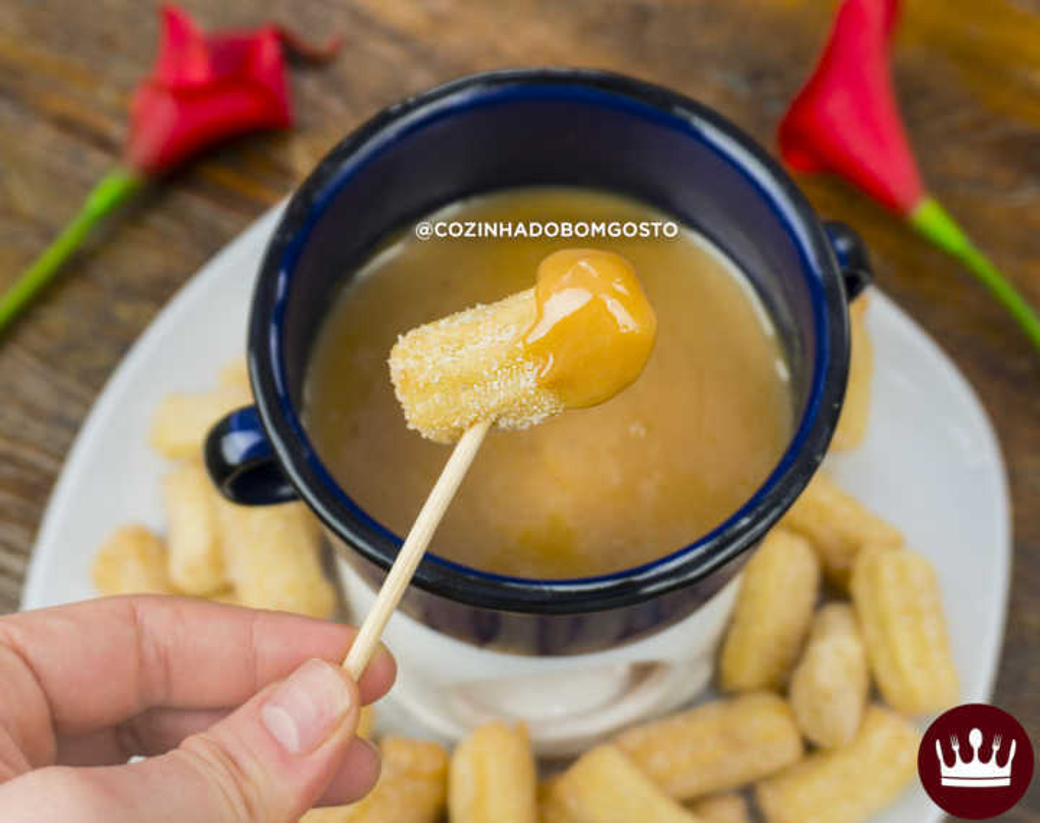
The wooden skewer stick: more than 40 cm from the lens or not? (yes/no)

no

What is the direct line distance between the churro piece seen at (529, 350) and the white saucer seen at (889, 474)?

Just about 12.5 cm.

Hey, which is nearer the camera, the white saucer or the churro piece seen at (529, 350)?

Looks like the churro piece.

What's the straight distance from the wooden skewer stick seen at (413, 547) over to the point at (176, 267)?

About 16.0 cm.

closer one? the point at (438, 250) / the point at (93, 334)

The point at (438, 250), I think.

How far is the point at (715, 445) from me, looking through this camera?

Close to 33.8 cm.

